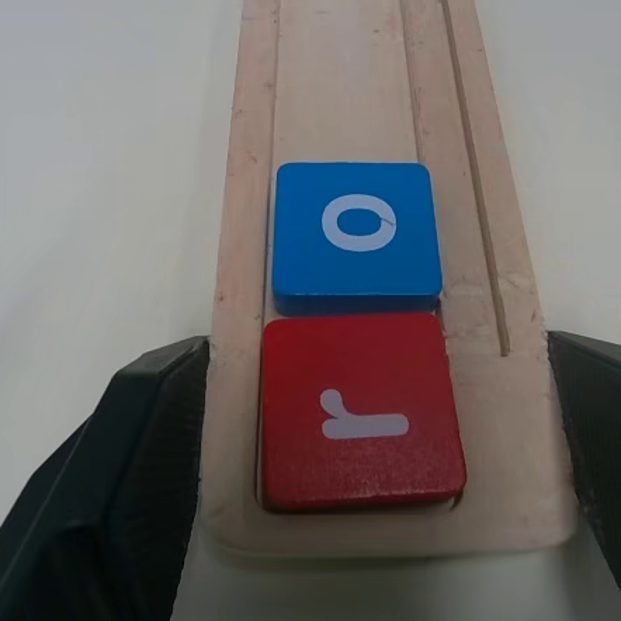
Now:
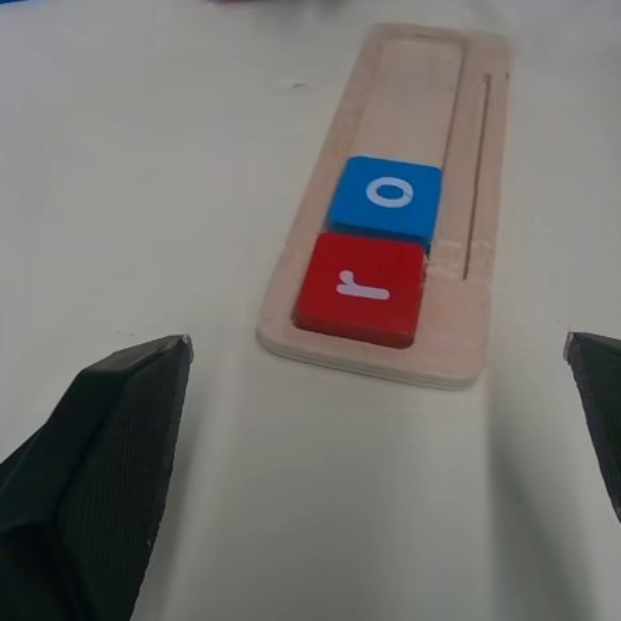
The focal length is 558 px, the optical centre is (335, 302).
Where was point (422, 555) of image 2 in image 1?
out of view
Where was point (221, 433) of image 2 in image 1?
hidden
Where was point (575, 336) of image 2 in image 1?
on the gripper
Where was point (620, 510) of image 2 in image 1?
on the gripper
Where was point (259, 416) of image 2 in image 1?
hidden
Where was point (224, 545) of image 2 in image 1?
out of view
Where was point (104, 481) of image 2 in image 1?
on the gripper
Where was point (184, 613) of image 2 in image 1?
out of view
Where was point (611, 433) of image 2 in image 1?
on the gripper
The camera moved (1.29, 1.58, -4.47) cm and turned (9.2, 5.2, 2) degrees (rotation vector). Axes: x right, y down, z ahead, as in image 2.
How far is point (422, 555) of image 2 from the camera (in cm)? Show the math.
In image 1: out of view, so can't triangulate
Estimated depth ≈ 11.8 cm
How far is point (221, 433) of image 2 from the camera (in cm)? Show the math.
In image 1: hidden, so can't triangulate
Estimated depth ≈ 13.5 cm
